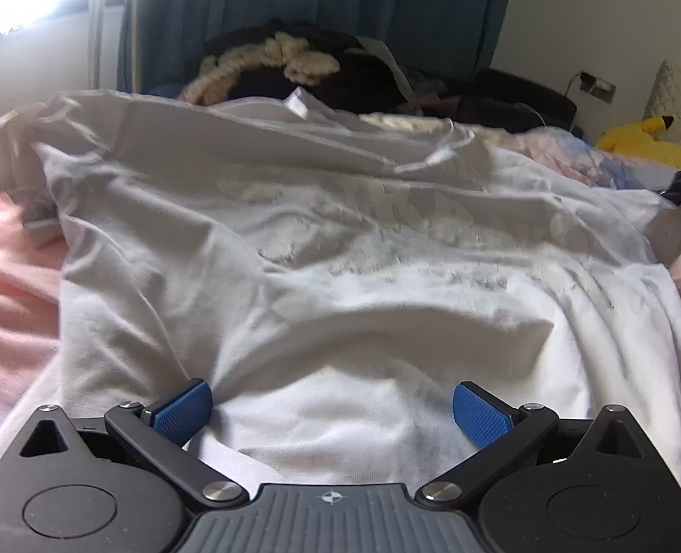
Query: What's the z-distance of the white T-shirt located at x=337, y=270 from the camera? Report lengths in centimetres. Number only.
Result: 20.3
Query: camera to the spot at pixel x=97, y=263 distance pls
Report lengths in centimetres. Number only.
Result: 14.4
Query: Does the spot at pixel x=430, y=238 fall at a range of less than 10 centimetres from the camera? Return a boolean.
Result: False
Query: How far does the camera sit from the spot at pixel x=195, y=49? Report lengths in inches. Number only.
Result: 44.1
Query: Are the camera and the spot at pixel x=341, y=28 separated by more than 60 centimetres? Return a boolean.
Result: True
